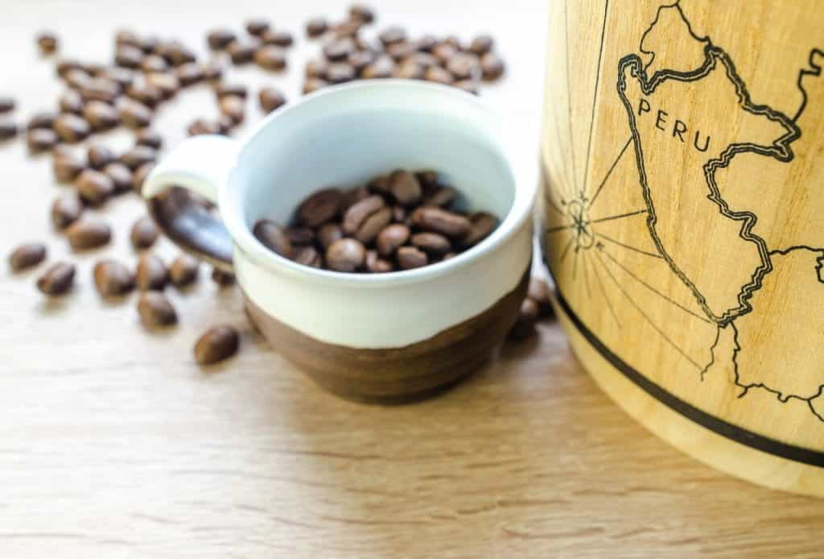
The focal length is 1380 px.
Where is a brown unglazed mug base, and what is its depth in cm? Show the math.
Pixel: (397, 362)
Opposite edges: (276, 350), (504, 338)
Size in the image = √((504 - 276)² + (350 - 338)²) = 228 px
Physical size ≈ 4.7 cm
Depth = focal length × physical size / size in the image = 1380 × 4.7 / 228 = 28.4 cm
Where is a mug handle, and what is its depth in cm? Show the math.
Pixel: (185, 208)
Opposite edges: (192, 137), (197, 257)
Size in the image = √((197 - 192)² + (257 - 137)²) = 120 px
Physical size ≈ 2.6 cm
Depth = focal length × physical size / size in the image = 1380 × 2.6 / 120 = 29.9 cm
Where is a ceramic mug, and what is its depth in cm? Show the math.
Pixel: (360, 308)
Opposite edges: (172, 152), (518, 304)
Size in the image = √((518 - 172)² + (304 - 152)²) = 378 px
Physical size ≈ 7.9 cm
Depth = focal length × physical size / size in the image = 1380 × 7.9 / 378 = 28.8 cm
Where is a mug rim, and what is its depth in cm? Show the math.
Pixel: (397, 276)
Opposite edges: (220, 214), (537, 182)
Size in the image = √((537 - 220)² + (214 - 182)²) = 319 px
Physical size ≈ 6.3 cm
Depth = focal length × physical size / size in the image = 1380 × 6.3 / 319 = 27.3 cm
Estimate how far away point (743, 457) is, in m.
0.274
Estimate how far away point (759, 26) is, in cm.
22.2
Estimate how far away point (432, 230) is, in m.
0.304
